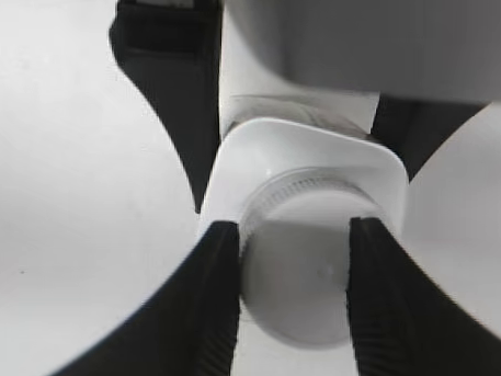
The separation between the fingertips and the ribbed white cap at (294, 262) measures 0.9 centimetres.
